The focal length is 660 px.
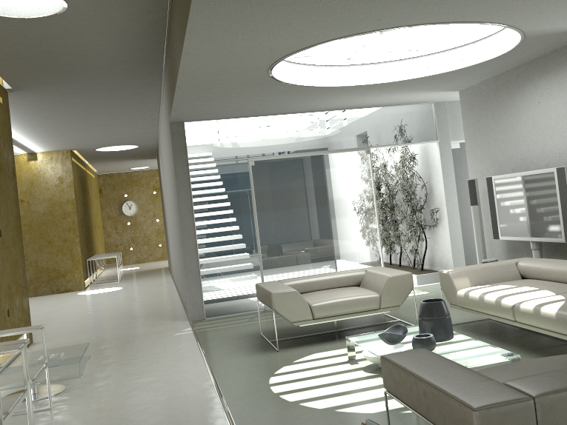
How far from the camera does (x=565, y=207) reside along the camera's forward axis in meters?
6.52

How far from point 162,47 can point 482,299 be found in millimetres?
4346

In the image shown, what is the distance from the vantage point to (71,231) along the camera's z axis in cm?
1555

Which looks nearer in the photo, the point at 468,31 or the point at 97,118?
the point at 468,31

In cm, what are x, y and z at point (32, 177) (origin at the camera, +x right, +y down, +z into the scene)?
(-576, -82, 1539)

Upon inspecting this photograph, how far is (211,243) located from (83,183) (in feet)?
32.9

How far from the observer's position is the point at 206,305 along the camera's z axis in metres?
9.02

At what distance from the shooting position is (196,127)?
903 centimetres

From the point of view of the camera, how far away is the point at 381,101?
9.04 metres

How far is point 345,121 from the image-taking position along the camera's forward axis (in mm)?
9444

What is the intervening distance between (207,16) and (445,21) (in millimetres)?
1946

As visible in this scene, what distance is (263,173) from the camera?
9.16 metres

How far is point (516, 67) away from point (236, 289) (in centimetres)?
462

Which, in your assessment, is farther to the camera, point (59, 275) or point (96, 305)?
point (59, 275)

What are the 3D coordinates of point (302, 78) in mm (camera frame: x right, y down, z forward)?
(204, -1481, 7178)

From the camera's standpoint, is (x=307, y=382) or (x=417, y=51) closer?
(x=307, y=382)

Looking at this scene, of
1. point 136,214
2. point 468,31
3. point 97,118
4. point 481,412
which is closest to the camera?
point 481,412

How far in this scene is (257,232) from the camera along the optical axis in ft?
29.9

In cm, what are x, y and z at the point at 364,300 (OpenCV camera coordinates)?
(81, 88, 656)

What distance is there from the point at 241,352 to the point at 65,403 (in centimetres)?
174

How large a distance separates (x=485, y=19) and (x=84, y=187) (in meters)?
14.7

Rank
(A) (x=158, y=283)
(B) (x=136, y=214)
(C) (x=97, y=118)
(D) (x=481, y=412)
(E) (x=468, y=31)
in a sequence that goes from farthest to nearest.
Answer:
(B) (x=136, y=214)
(A) (x=158, y=283)
(C) (x=97, y=118)
(E) (x=468, y=31)
(D) (x=481, y=412)

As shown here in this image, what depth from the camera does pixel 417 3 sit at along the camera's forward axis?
14.9 feet
